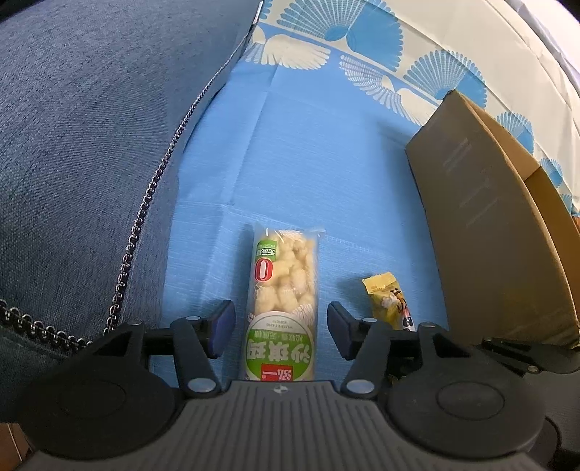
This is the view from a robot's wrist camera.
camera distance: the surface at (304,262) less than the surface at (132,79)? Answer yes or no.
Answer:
No
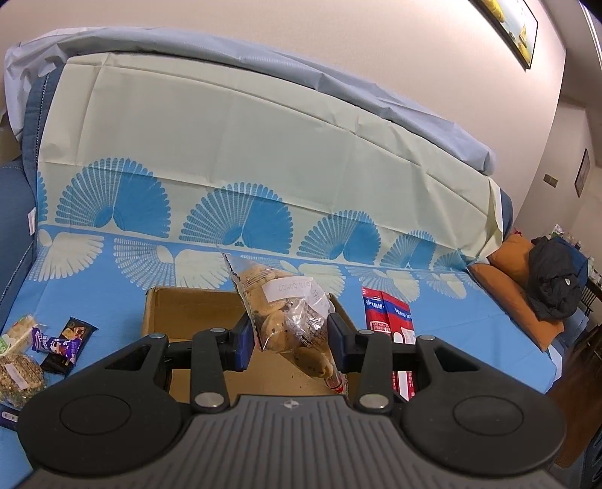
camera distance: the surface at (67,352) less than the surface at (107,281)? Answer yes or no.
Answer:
Yes
